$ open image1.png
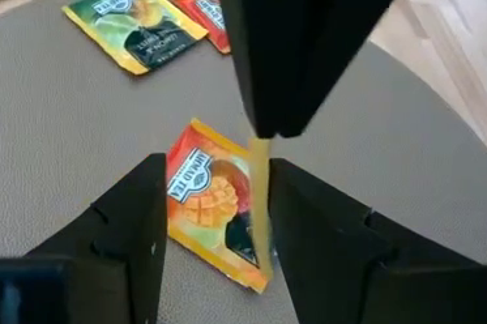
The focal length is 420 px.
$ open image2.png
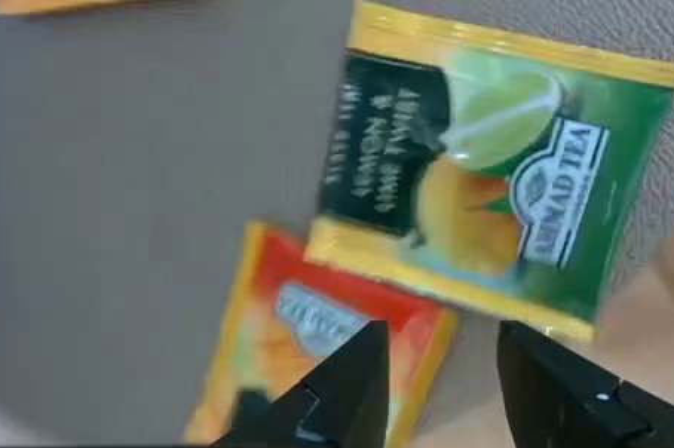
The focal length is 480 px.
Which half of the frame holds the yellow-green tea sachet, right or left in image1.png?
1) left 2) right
1

